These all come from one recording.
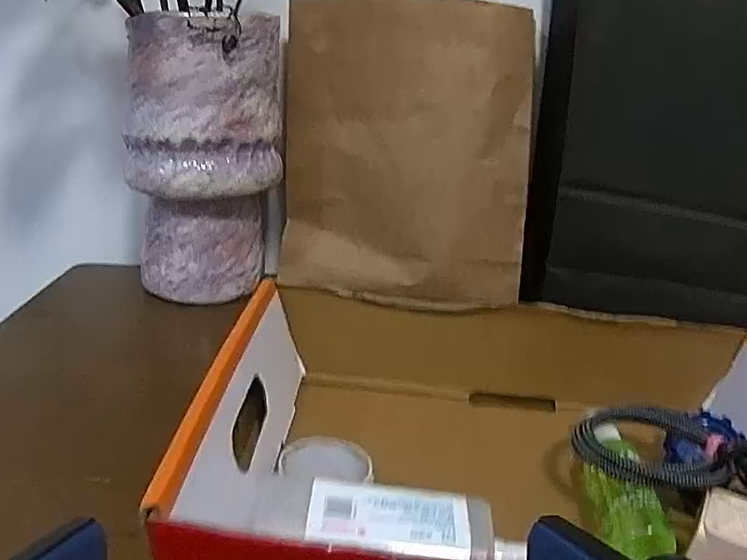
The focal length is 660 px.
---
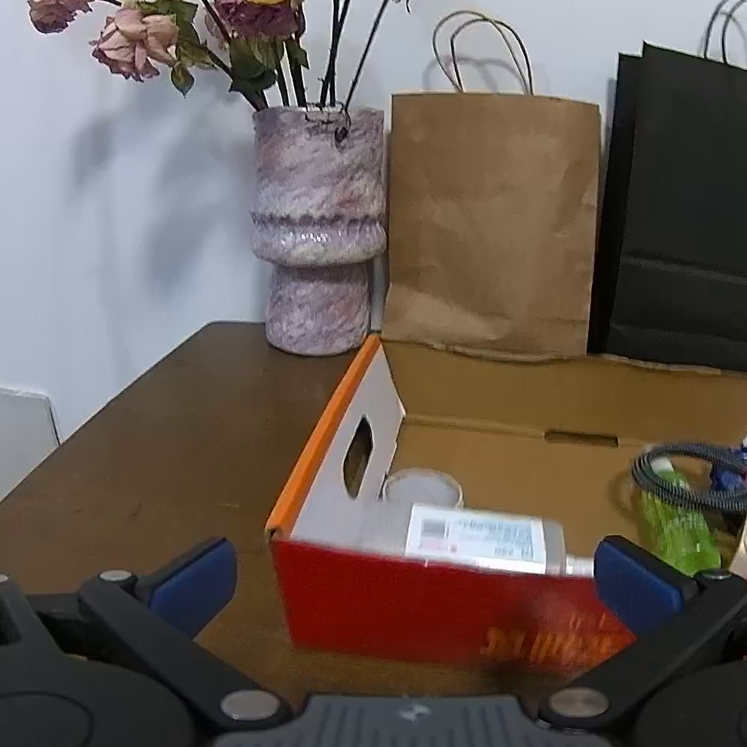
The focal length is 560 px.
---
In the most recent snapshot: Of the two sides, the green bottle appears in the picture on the right.
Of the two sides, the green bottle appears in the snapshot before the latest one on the right.
